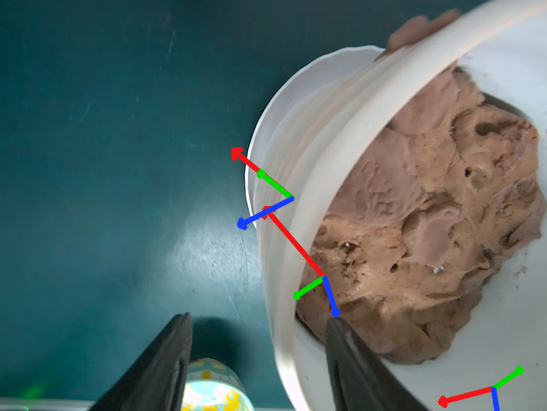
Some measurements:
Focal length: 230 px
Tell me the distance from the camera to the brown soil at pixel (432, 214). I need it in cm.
13.8 cm
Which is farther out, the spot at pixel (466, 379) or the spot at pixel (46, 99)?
The spot at pixel (46, 99)
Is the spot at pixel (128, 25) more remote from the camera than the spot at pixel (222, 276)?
No
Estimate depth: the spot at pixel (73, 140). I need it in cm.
20.5 cm
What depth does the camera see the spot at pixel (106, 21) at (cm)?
18.4 cm
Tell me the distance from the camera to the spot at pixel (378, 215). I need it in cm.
12.8 cm
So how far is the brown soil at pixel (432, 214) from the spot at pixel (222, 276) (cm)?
20.9 cm
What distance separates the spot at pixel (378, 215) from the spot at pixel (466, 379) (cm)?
12.4 cm
